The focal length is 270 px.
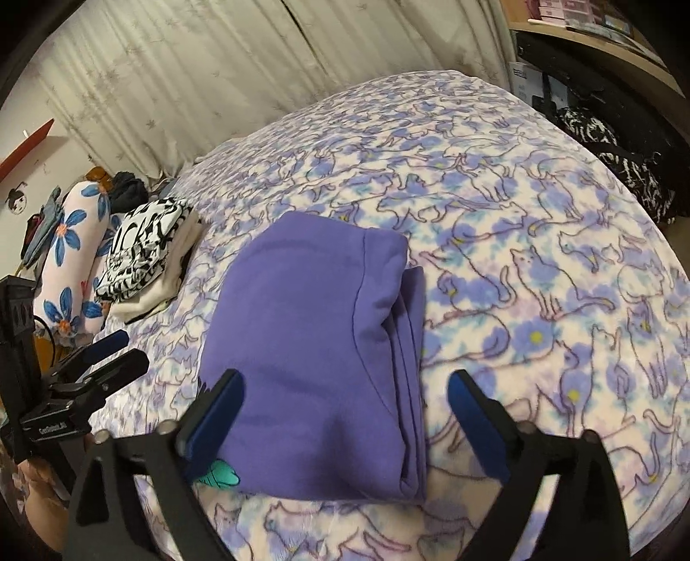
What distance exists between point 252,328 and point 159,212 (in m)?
0.553

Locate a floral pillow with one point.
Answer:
(69, 259)

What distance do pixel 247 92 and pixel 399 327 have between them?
1354 millimetres

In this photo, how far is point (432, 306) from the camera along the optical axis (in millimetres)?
283

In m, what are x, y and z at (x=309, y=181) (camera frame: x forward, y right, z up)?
(0.525, -0.079, 0.249)

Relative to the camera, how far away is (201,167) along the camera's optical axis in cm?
101.5

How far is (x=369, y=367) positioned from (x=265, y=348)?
87mm

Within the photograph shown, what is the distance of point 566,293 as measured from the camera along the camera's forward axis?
217mm

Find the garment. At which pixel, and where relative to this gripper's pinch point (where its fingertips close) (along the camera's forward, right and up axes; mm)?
[311,345], offset (81, -29, -2)

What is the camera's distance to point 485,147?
1.280 ft

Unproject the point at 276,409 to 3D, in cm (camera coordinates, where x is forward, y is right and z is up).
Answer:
(18.5, -5.4, -8.5)

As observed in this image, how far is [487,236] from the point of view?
29.9 centimetres

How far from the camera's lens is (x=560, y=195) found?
0.274 meters

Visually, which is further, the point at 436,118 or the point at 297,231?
the point at 436,118

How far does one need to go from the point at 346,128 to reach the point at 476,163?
1.292 feet

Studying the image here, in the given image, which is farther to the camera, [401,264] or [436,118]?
[436,118]

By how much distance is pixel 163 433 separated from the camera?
0.200 feet

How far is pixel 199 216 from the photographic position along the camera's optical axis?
678mm

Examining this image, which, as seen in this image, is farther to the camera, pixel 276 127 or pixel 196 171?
pixel 196 171
